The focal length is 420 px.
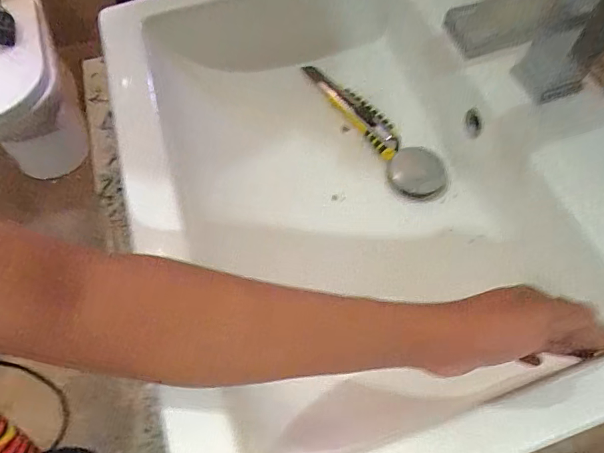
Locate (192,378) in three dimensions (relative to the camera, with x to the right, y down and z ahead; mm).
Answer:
(-69, 97, 266)

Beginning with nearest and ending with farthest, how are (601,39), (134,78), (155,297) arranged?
(155,297) → (601,39) → (134,78)

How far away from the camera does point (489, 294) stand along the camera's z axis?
0.887ft

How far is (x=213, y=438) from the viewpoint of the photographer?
27.0 centimetres

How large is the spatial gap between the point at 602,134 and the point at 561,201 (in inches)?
2.82

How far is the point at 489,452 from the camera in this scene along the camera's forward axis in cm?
26.4

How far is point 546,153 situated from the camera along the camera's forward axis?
1.326ft

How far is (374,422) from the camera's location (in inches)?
14.03

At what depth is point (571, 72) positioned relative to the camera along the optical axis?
0.397 m

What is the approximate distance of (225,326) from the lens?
260 mm

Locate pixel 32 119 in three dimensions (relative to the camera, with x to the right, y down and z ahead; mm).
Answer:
(-947, -375, 1499)

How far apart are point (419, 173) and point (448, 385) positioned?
0.243 m

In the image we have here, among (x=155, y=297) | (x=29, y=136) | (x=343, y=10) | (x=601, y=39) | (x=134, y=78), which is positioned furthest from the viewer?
(x=29, y=136)

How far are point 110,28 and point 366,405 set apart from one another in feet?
1.589

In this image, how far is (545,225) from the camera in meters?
0.417

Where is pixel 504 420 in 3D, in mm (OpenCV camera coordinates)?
(134, 128, 273)

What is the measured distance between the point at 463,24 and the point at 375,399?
0.346 m

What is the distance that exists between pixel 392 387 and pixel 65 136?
1.575 m

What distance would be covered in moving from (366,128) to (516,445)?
0.376 meters

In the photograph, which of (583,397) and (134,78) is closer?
(583,397)

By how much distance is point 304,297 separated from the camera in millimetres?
267

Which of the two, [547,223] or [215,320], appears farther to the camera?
[547,223]

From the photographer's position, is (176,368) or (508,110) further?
(508,110)
